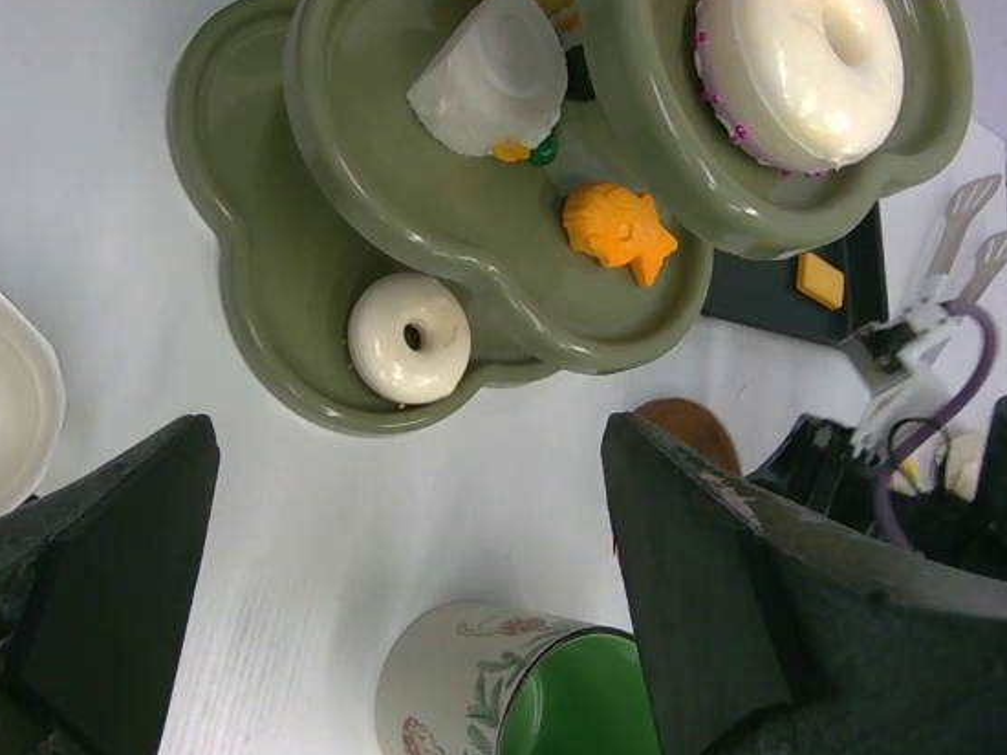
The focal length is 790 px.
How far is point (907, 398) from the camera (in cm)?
39.8
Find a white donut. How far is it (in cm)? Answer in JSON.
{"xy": [409, 330], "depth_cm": 42.4}
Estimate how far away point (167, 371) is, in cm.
37.9
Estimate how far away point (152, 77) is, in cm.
40.1
